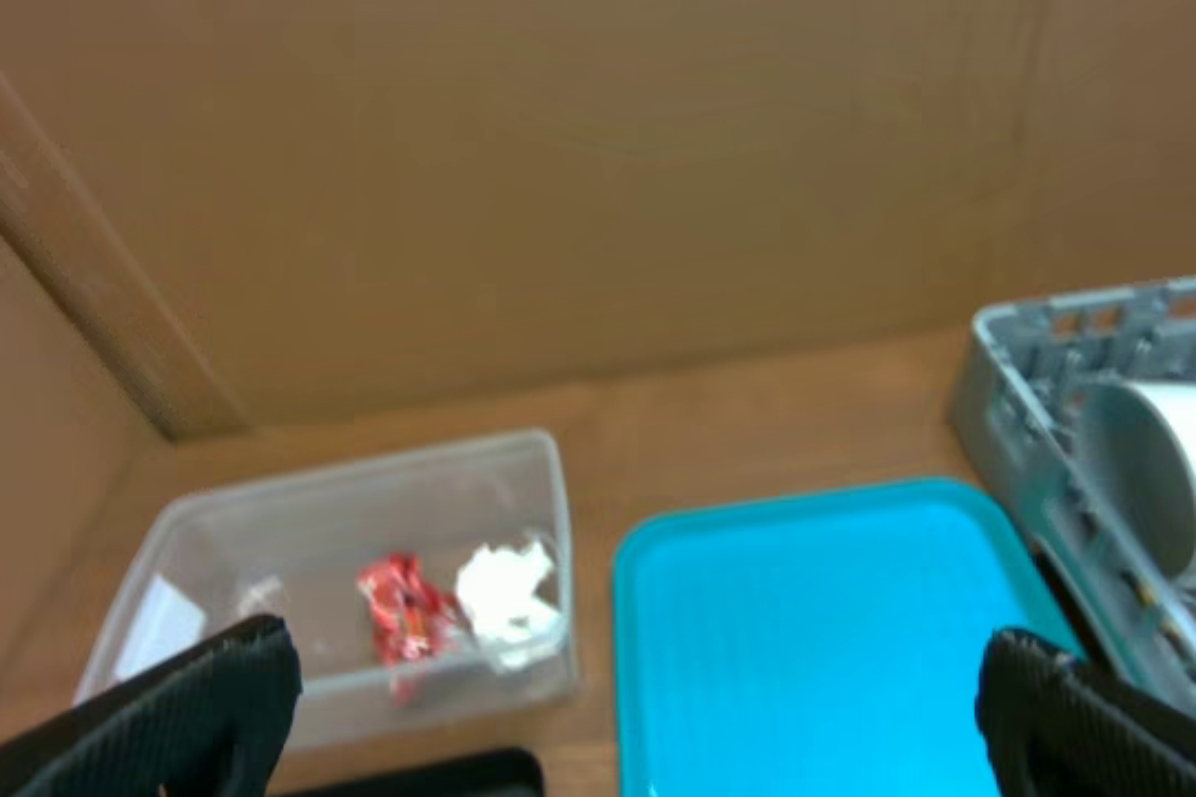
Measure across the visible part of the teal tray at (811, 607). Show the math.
Actual size: about 30.7 cm
Opposite edges: (616, 647), (1070, 635)
Apparent size = sqrt((1070 - 616)^2 + (647 - 635)^2) = 454 px
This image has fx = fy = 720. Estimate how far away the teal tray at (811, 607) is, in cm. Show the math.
Depth = focal length * actual size / apparent size = 720 * 30.7 / 454 = 48.7 cm
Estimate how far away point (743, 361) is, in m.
0.748
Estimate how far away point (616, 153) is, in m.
0.608
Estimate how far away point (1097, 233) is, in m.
0.679
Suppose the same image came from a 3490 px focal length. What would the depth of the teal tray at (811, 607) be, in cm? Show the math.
Depth = focal length * actual size / apparent size = 3490 * 30.7 / 454 = 236.0 cm
